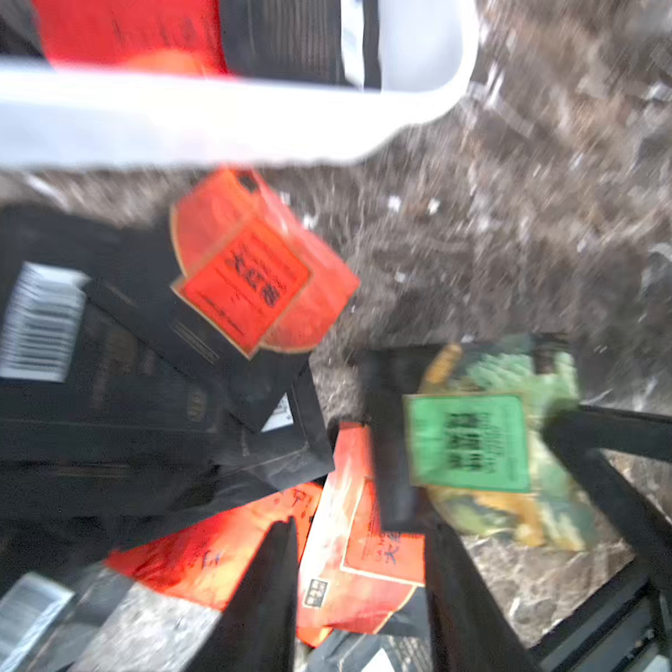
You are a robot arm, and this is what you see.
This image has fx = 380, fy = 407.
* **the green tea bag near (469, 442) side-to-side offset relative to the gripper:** right by 1.5 inches
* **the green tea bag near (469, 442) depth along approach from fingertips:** 1.8 inches
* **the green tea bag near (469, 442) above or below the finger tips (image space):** above
